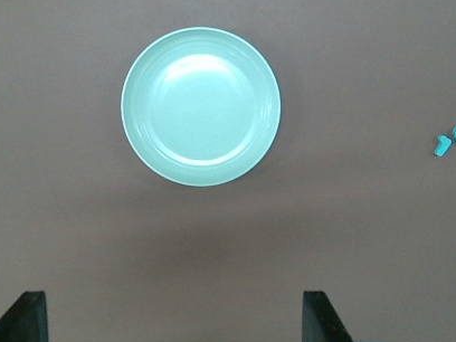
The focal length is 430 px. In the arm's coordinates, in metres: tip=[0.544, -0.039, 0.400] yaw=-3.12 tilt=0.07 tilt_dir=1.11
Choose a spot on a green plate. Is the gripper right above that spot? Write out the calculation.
Green plate: pixel (200, 106)
Where the gripper would land: (206, 137)
Offset right in the picture ≈ -0.007 m
Offset up in the picture ≈ 0.040 m
Picture right, in the arm's axes = (cos(yaw), sin(yaw)) = (cos(-3.12), sin(-3.12)) = (-1.000, -0.022)
Picture up, in the arm's axes = (-sin(yaw), cos(yaw)) = (0.022, -1.000)
Move = offset right × picture right + offset up × picture up = -0.007 × (-1.000, -0.022) + 0.040 × (0.022, -1.000) = (0.008, -0.040) m
Goal = tip + move = (0.544, -0.039) + (0.008, -0.040) = (0.552, -0.079) m
Length of the move = √(0.008² + (-0.040)²) = 0.041 m
Lined up (within 0.02 m)? 0.041 ≥ 0.02, so no
